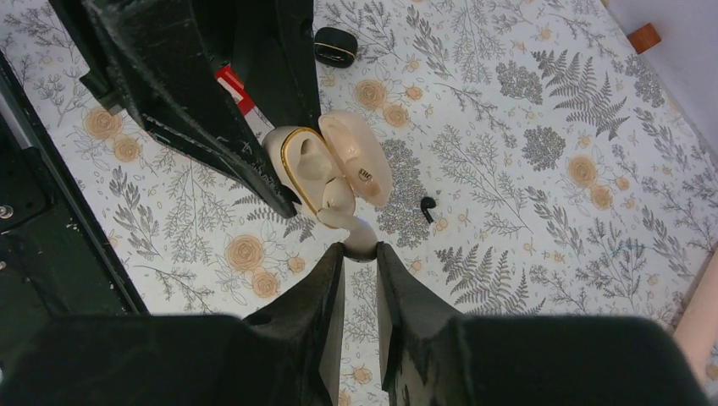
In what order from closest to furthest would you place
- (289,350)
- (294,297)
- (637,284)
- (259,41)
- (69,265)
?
(289,350) < (294,297) < (259,41) < (69,265) < (637,284)

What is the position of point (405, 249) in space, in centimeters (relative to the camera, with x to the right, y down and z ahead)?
(4.9, 4.8, 42.4)

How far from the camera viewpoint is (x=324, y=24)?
1.492ft

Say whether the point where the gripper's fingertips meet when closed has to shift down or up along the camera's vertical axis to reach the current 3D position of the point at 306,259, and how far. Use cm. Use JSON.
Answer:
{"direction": "down", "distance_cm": 4.0}

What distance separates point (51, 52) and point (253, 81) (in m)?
0.398

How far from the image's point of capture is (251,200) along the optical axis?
411 mm

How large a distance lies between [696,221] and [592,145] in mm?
172

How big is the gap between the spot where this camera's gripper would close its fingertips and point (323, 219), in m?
0.026

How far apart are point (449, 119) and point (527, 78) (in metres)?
0.127

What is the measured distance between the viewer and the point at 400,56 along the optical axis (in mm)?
461

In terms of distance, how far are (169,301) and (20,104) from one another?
0.272 metres

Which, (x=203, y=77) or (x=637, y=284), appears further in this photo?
(x=637, y=284)

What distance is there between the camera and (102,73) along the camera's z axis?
5.52 inches

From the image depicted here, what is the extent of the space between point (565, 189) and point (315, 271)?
444 mm

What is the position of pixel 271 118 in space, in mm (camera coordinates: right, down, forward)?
(-46, -45, 186)

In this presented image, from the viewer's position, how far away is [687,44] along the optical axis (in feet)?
1.562

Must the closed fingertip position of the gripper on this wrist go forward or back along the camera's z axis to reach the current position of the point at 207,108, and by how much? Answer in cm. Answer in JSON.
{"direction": "back", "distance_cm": 2.4}

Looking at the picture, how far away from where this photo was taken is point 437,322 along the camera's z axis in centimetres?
7.2

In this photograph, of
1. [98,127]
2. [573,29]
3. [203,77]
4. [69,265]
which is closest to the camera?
[203,77]

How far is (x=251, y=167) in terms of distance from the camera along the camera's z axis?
15.2 centimetres

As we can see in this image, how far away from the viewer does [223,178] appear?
411 millimetres

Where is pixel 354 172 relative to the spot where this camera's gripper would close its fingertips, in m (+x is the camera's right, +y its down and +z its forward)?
(-0.003, -0.034, 0.019)

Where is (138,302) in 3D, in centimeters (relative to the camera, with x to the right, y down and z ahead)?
(-23.5, 10.0, 38.0)

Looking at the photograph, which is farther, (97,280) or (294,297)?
(97,280)

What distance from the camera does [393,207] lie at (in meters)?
0.429

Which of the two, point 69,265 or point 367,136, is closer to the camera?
point 367,136

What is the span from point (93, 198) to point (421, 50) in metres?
0.419
